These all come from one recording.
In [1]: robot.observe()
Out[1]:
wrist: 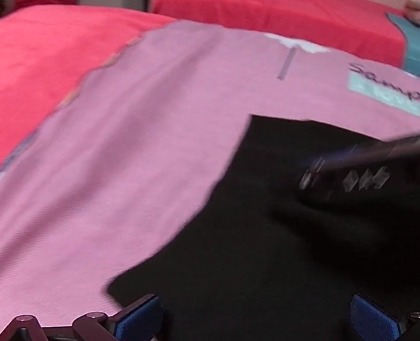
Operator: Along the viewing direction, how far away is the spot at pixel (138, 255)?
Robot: around 221 mm
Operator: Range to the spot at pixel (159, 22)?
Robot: around 532 mm
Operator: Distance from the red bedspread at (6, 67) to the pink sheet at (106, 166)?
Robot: around 216 mm
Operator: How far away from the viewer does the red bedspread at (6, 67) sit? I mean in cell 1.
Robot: around 333 mm
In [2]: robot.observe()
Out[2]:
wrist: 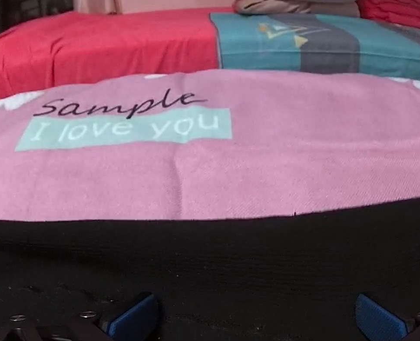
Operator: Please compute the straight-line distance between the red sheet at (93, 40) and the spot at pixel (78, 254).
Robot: around 788 mm
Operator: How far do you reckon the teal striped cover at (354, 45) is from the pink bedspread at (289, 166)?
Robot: around 689 mm
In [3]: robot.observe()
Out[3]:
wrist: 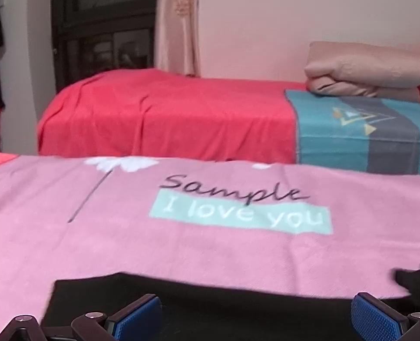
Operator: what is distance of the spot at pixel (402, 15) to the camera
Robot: around 1183 mm
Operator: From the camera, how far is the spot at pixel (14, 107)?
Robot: around 1700 mm
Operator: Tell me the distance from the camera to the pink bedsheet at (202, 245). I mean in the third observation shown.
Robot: around 308 mm
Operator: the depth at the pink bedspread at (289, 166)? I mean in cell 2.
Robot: around 235 mm
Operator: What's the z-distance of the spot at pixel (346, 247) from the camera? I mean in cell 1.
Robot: around 215 mm
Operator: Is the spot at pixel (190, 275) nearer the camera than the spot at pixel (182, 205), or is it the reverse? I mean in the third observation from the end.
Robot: the spot at pixel (190, 275)
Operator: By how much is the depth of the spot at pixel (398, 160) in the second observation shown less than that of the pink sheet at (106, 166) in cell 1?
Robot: 50 mm
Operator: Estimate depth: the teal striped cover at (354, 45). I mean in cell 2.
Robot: around 750 mm
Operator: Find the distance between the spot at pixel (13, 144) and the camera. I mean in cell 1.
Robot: around 281 mm
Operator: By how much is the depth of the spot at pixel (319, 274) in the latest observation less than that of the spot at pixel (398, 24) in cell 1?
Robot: 651 mm
